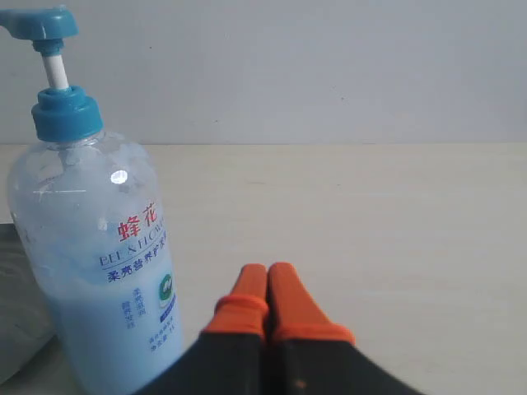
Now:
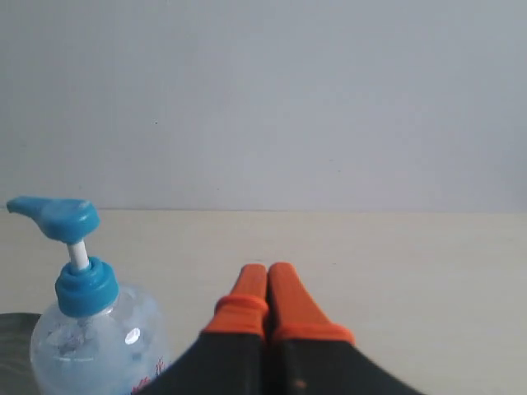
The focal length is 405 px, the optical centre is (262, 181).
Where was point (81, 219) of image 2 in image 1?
[55, 17]
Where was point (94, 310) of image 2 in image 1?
[74, 136]
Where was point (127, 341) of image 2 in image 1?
[113, 180]
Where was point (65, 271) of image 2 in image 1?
[42, 92]
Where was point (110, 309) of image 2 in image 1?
[93, 142]
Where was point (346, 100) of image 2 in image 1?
[348, 13]
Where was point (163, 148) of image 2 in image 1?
[157, 73]
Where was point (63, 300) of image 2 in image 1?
[40, 123]
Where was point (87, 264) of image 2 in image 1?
[66, 87]
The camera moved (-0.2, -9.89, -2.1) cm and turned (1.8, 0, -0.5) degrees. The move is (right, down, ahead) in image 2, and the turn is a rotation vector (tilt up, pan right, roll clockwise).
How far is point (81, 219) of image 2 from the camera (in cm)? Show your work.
Same point in image 1: (55, 17)
Lens distortion: small
With the camera's turn undone = (55, 17) rotated by (-1.8, 0, 0.5) degrees = (59, 30)
Shift in y = 30 - 219 = -189 px
Pixels from centre = 30 - 181 = -151 px
Depth = (focal length · move down - pixels from centre · move ahead) / shift = (405 · (-9.89) - (-151) · (-2.1)) / (-189) = (-4005.45 - 317.1) / (-189) = -4322.55 / (-189) = 22.9 cm
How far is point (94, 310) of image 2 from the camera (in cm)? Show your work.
Same point in image 1: (74, 136)
Lens distortion: small
With the camera's turn undone = (74, 136) rotated by (-1.8, 0, 0.5) degrees = (75, 147)
Shift in y = 147 - 310 = -163 px
Pixels from centre = 147 - 181 = -34 px
Depth = (focal length · move down - pixels from centre · move ahead) / shift = (405 · (-9.89) - (-34) · (-2.1)) / (-163) = (-4005.45 - 71.4) / (-163) = -4076.85 / (-163) = 25.0 cm
